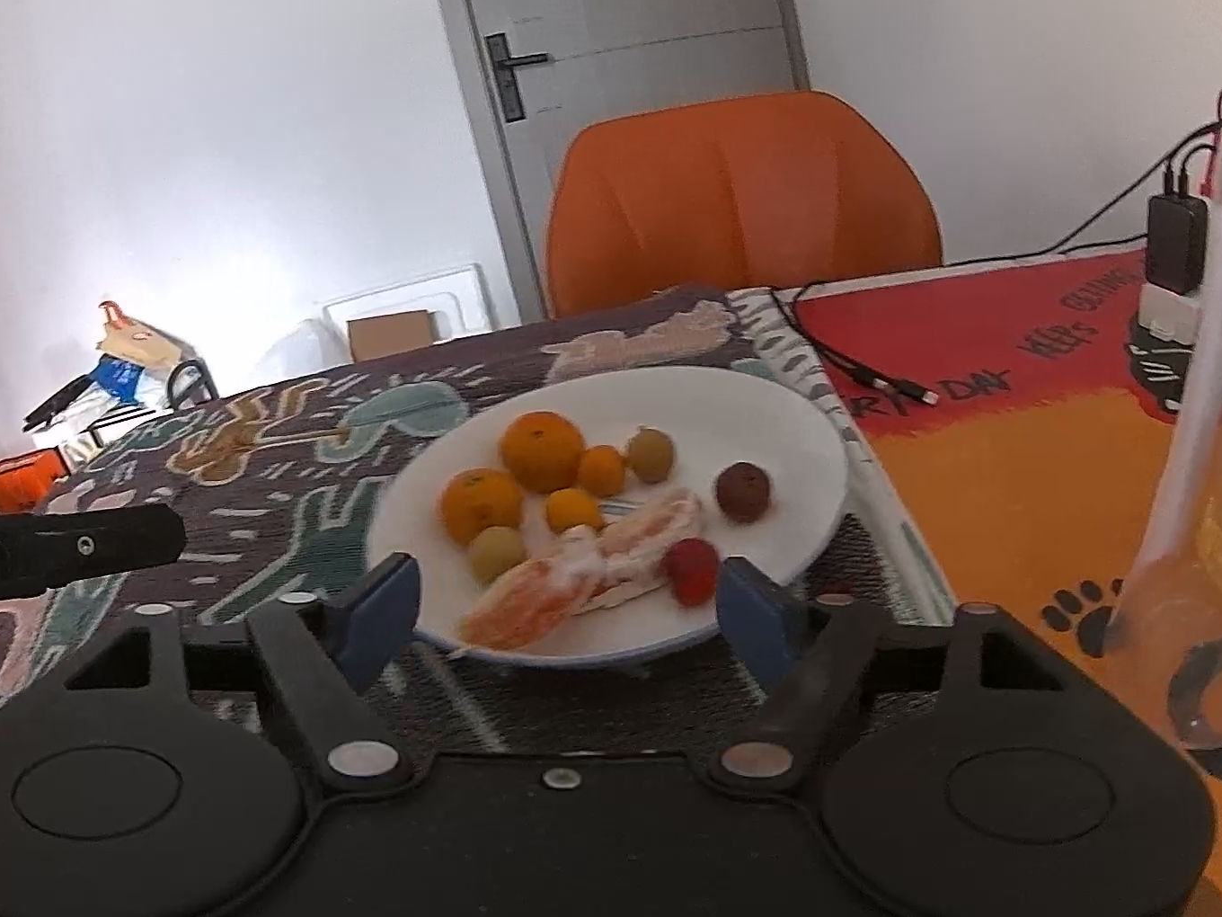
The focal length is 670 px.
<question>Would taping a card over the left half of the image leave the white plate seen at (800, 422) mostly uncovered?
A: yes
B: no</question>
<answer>A</answer>
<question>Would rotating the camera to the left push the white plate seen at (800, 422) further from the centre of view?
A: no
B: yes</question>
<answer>B</answer>
